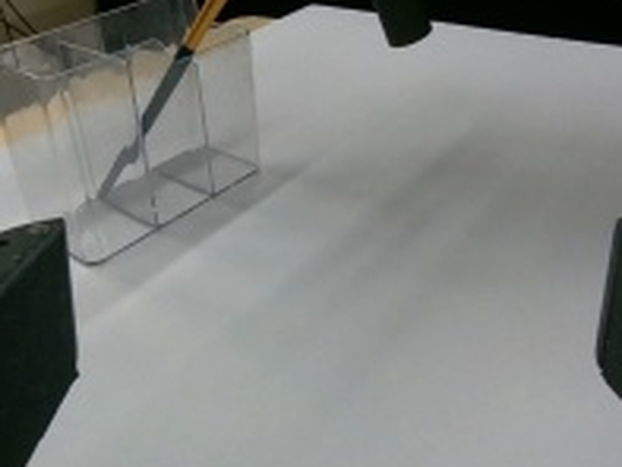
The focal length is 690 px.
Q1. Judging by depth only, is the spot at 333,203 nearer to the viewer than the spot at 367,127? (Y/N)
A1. Y

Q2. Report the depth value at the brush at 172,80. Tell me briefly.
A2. Close to 33.4 centimetres.

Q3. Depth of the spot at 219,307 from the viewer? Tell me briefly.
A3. Maybe 31.0 centimetres.

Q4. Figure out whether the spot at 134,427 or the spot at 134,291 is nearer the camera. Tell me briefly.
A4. The spot at 134,427.

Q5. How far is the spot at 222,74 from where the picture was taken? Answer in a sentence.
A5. I'd estimate 36.2 centimetres.

